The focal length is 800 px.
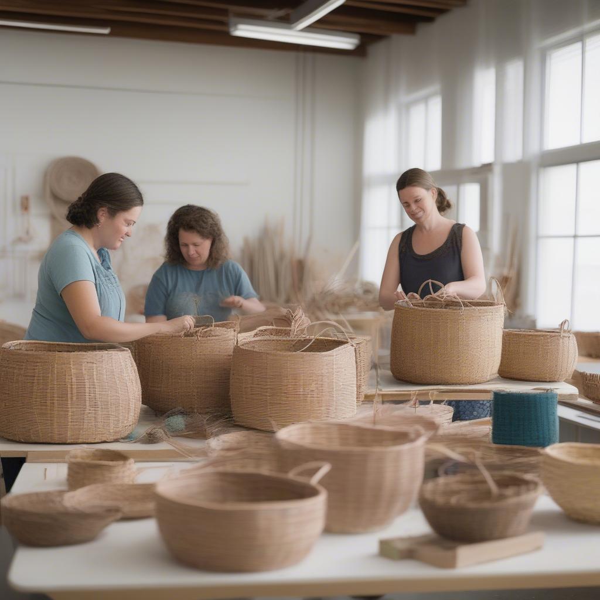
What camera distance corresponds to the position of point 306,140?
7559 millimetres

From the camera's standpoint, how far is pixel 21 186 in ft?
22.3

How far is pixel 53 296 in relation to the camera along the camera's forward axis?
94.8 inches

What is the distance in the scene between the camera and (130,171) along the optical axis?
7012mm

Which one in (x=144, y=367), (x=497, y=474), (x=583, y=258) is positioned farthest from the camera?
(x=583, y=258)

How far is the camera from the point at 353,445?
5.34 feet

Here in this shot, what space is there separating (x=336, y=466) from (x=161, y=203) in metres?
5.94

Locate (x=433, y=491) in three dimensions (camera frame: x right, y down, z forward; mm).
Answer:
(249, 357, 1495)

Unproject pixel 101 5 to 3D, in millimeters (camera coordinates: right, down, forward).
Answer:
(-1493, -2216, 6043)

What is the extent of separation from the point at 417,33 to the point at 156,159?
2.47 m

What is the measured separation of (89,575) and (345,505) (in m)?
0.45

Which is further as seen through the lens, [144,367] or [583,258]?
[583,258]

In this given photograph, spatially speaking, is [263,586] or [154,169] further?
[154,169]

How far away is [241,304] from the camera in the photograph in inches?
140

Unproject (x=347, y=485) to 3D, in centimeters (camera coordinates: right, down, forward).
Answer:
(8, 33, 142)

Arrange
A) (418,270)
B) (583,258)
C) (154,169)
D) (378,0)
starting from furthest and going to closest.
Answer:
1. (154,169)
2. (378,0)
3. (583,258)
4. (418,270)

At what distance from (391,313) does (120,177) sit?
12.4 ft

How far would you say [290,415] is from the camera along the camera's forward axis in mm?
2096

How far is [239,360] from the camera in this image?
2.18 meters

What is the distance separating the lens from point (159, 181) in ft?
23.3

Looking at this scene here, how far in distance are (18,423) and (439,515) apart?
3.84 feet

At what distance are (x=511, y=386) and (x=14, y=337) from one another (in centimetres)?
379

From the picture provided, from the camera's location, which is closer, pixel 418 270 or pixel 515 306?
pixel 418 270
